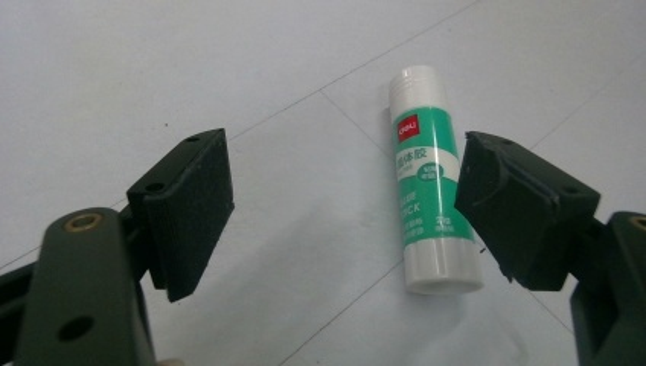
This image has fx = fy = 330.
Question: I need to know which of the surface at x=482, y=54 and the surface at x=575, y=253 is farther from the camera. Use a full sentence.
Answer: Between the surface at x=575, y=253 and the surface at x=482, y=54, the one that lies farther from the camera is the surface at x=482, y=54.

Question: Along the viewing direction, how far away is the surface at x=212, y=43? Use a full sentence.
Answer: Relative to the camera, the surface at x=212, y=43 sits at a depth of 19.5 cm.

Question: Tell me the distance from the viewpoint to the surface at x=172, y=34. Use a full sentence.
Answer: The photo places the surface at x=172, y=34 at a depth of 19.9 cm.

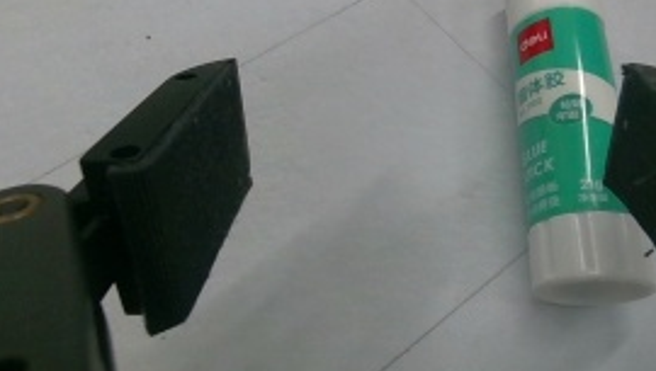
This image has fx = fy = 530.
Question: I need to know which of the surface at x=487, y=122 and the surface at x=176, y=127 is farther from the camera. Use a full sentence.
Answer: Between the surface at x=176, y=127 and the surface at x=487, y=122, the one that lies farther from the camera is the surface at x=487, y=122.

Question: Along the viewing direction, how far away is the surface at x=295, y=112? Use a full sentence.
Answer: Relative to the camera, the surface at x=295, y=112 sits at a depth of 15.2 cm.

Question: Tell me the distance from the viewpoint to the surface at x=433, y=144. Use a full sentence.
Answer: The photo places the surface at x=433, y=144 at a depth of 14.4 cm.

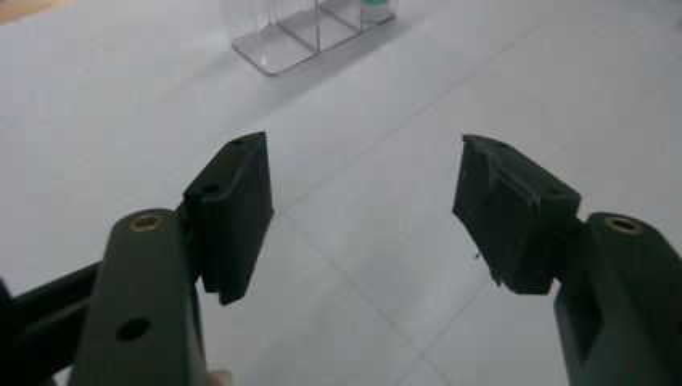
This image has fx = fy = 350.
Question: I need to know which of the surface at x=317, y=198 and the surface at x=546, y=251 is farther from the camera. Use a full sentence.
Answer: Between the surface at x=546, y=251 and the surface at x=317, y=198, the one that lies farther from the camera is the surface at x=317, y=198.

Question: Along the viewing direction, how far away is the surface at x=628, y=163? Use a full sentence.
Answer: Relative to the camera, the surface at x=628, y=163 sits at a depth of 19.6 cm.

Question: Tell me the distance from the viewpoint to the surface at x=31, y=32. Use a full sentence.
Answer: The photo places the surface at x=31, y=32 at a depth of 27.8 cm.

